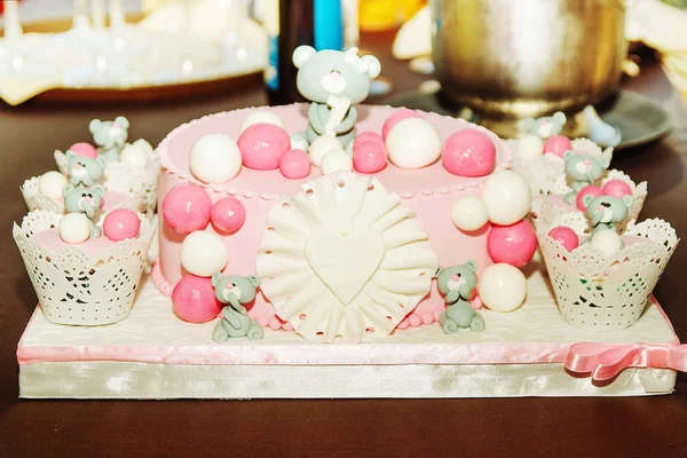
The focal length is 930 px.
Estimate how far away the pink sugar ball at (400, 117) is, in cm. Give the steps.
Edges: (382, 138), (420, 113)
Physical size ~ 4.5 cm
Apparent size = sqrt((420 - 382)**2 + (138 - 113)**2) = 45 px
Depth = focal length * physical size / apparent size = 930 * 4.5 / 45 = 93.0 cm
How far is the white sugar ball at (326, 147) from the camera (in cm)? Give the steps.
Edges: (310, 159), (337, 138)
Physical size ~ 3.1 cm
Apparent size = sqrt((337 - 310)**2 + (159 - 138)**2) = 34 px
Depth = focal length * physical size / apparent size = 930 * 3.1 / 34 = 84.8 cm
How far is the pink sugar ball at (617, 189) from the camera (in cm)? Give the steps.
Edges: (602, 186), (632, 194)
Physical size ~ 3.0 cm
Apparent size = sqrt((632 - 602)**2 + (194 - 186)**2) = 31 px
Depth = focal length * physical size / apparent size = 930 * 3.0 / 31 = 90.0 cm
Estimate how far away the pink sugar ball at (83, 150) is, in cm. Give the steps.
Edges: (69, 147), (97, 154)
Physical size ~ 3.0 cm
Apparent size = sqrt((97 - 69)**2 + (154 - 147)**2) = 29 px
Depth = focal length * physical size / apparent size = 930 * 3.0 / 29 = 96.2 cm
